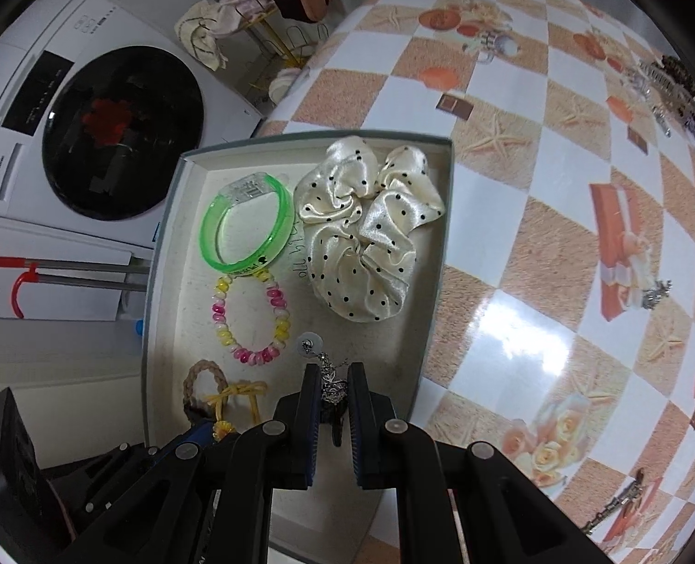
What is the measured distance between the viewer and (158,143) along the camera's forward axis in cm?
59.4

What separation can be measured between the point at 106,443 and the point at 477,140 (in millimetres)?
895

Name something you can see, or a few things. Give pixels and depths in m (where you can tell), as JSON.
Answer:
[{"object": "white washing machine", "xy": [62, 125]}, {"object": "silver chain charm", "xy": [332, 384]}, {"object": "tabletop", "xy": [524, 273], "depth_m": 0.148}, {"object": "polka-dot scrunchie", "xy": [362, 236], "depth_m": 0.149}]

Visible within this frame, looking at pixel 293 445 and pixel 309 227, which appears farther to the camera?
pixel 309 227

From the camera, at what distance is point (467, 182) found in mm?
164

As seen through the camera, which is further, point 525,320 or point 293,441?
point 525,320

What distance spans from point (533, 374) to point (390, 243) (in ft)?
0.386

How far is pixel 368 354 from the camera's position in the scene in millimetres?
166

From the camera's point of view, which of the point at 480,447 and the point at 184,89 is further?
the point at 184,89

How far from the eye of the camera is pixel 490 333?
15.1 centimetres

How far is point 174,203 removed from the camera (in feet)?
0.658

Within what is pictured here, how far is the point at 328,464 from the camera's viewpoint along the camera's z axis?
165 mm

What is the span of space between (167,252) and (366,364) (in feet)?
0.599

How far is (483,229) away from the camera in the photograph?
0.159 m

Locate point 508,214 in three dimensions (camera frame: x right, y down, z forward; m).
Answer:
(0.100, -0.043, 0.154)

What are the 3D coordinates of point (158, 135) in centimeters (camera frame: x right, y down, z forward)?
(-50.9, -41.8, 58.1)

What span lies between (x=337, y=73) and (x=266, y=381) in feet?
0.850

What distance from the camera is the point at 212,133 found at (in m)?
0.748
